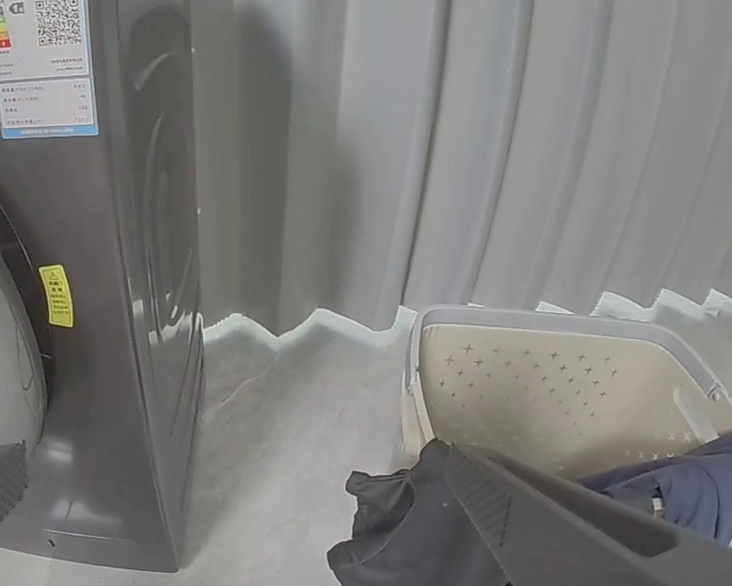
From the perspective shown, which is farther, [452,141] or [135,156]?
[452,141]

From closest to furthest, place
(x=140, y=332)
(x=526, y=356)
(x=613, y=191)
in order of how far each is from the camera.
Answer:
(x=140, y=332)
(x=526, y=356)
(x=613, y=191)

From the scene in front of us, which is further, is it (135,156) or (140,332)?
(140,332)

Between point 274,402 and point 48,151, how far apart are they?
710mm

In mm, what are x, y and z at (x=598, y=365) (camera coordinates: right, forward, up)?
(321, 629, -103)

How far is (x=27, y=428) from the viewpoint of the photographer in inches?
11.32

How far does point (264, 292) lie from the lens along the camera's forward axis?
3.206ft

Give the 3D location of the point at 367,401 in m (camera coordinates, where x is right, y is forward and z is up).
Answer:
(0.008, 0.915, -0.212)

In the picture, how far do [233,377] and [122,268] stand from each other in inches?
25.90

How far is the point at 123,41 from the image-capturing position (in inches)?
9.09

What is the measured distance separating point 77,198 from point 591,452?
2.510 feet

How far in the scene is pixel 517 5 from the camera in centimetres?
74.3

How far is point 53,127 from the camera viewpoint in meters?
0.216

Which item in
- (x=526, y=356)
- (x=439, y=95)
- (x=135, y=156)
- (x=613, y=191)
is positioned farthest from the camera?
(x=613, y=191)

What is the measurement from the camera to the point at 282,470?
2.442 feet

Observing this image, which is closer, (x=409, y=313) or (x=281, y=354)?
(x=281, y=354)

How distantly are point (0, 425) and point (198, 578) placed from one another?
1.312 feet

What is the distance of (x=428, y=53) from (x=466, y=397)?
1.853 ft

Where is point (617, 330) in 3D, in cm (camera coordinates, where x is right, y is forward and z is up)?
(33.6, 60.5, -5.5)

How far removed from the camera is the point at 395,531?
398 mm

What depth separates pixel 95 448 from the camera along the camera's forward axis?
1.233 feet

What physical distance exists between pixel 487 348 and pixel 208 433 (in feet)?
1.613

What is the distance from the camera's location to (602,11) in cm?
81.2
